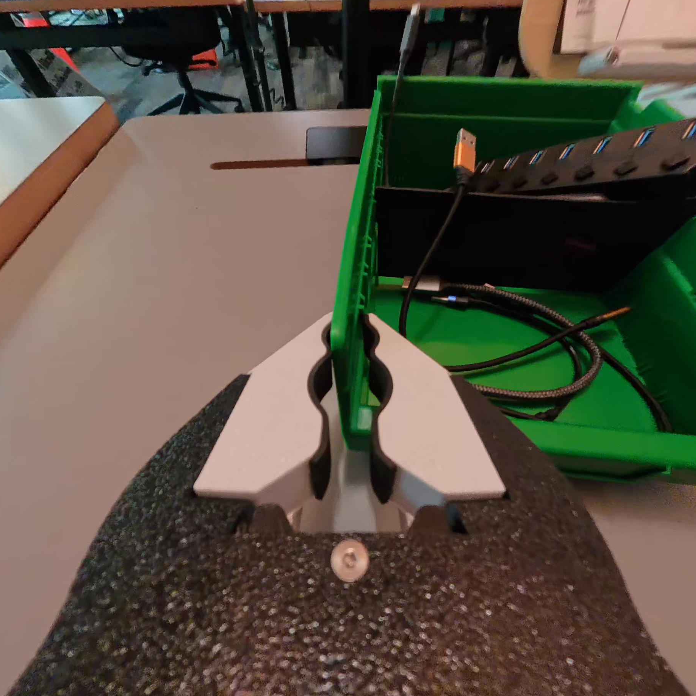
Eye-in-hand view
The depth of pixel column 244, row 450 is 7.3 cm.
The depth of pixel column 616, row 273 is 22.5 cm.
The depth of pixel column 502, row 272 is 23.8 cm.
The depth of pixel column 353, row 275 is 13.0 cm.
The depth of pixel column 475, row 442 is 7.4 cm.
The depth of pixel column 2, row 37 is 119.8 cm.
